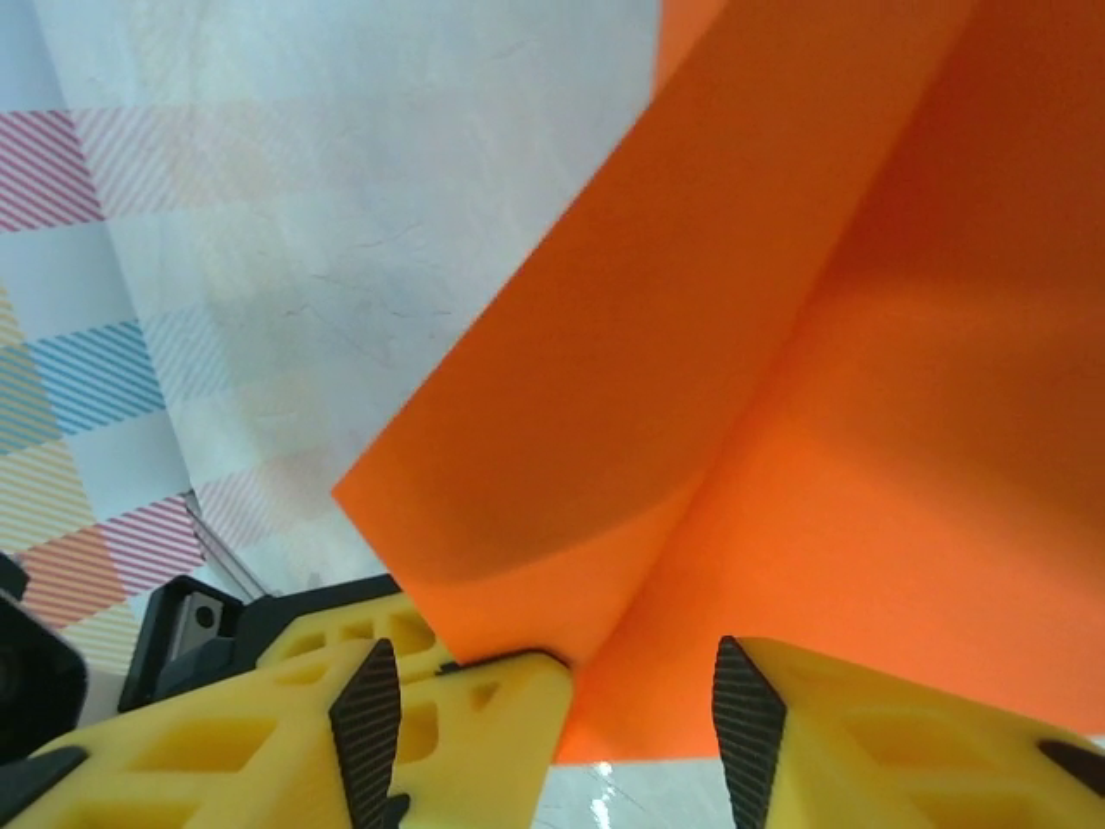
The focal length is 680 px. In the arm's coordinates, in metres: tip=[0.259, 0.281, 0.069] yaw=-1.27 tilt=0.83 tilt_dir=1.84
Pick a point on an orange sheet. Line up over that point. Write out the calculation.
Orange sheet: at (895, 513)
Spot straight below the gripper: (764, 522)
Gap right in the image ≈ 0.019 m
Gap up in the image ≈ 0.009 m
Image right, in the arm's axes = (cos(yaw), sin(yaw)) = (cos(-1.27), sin(-1.27)) = (0.296, -0.955)
Image up, in the arm's axes = (-sin(yaw), cos(yaw)) = (0.955, 0.296)
Move = gap right × image right + gap up × image up = 0.019 × (0.296, -0.955) + 0.009 × (0.955, 0.296) = (0.014, -0.015) m
Target = tip + move = (0.259, 0.281) + (0.014, -0.015) = (0.273, 0.266) m
Length of the move = √(0.014² + (-0.015)²) = 0.021 m
Lined up before moving (within 0.02 m)? 0.021 ≥ 0.02, so no
